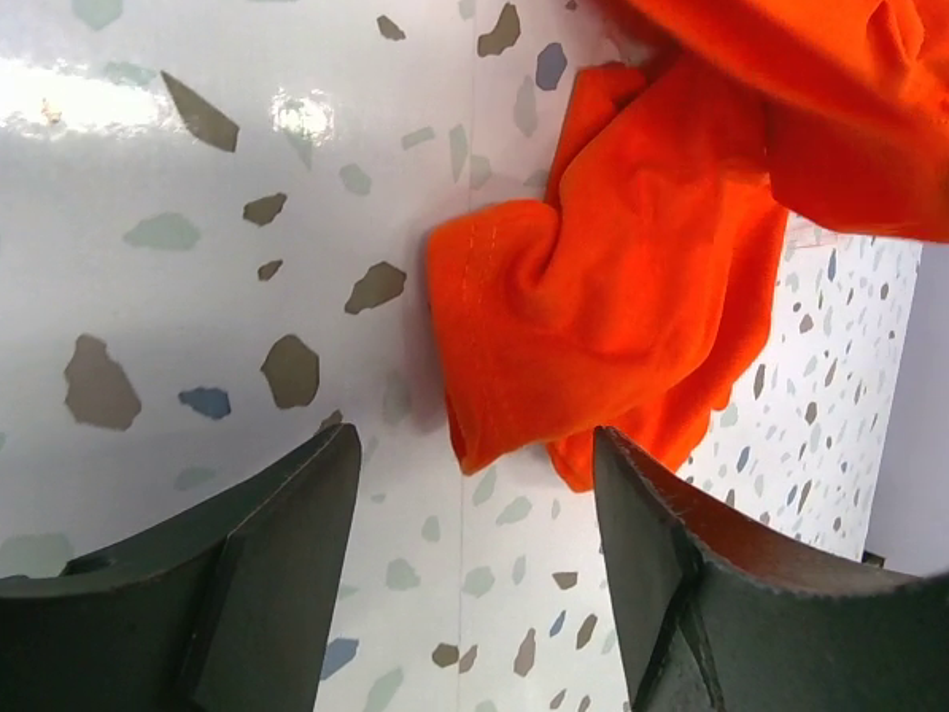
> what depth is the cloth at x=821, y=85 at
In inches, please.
6 in
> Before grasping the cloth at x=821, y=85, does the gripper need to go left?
no
